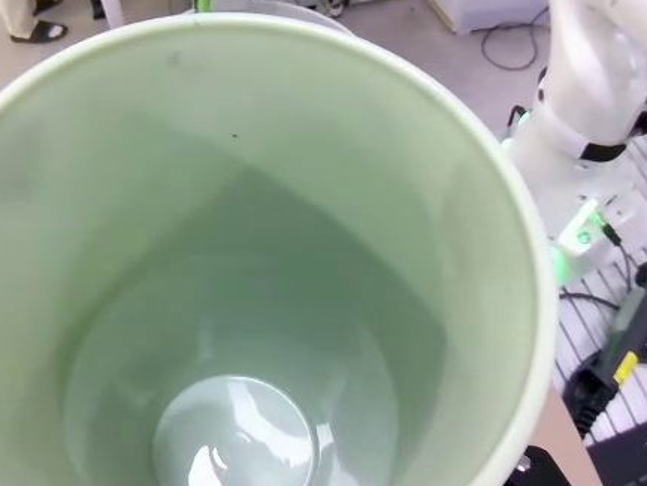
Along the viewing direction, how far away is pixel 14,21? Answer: about 6.2ft
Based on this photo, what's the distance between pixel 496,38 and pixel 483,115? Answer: about 1.6ft
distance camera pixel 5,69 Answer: about 6.3ft
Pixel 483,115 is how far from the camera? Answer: about 5.9ft
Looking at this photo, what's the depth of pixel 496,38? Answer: about 6.7ft
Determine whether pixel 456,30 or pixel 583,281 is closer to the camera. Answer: pixel 583,281
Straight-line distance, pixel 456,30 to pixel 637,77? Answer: about 5.8ft
